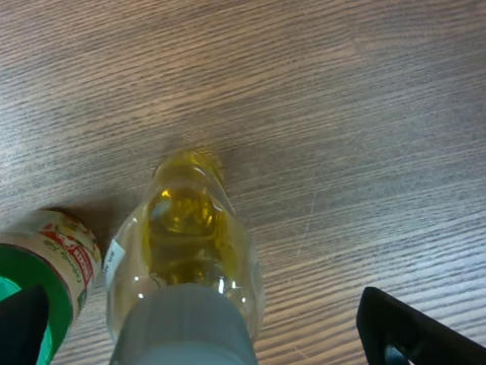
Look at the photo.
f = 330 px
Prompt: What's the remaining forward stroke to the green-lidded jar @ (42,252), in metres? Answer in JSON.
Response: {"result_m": 0.058}

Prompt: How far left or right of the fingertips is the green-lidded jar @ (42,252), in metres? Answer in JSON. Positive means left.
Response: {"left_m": 0.078}

